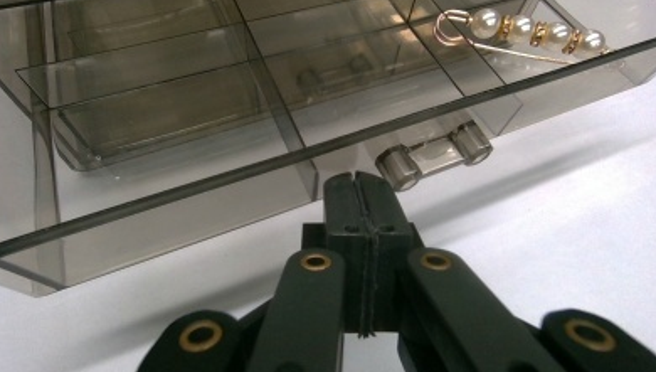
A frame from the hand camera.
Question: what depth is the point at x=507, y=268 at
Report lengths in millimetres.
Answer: 142

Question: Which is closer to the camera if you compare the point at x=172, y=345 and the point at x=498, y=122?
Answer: point at x=172, y=345

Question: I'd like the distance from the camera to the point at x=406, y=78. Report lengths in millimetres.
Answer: 193

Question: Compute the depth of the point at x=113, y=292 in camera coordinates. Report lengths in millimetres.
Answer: 129

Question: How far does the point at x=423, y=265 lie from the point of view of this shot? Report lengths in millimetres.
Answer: 72

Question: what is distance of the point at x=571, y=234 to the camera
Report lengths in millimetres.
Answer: 151

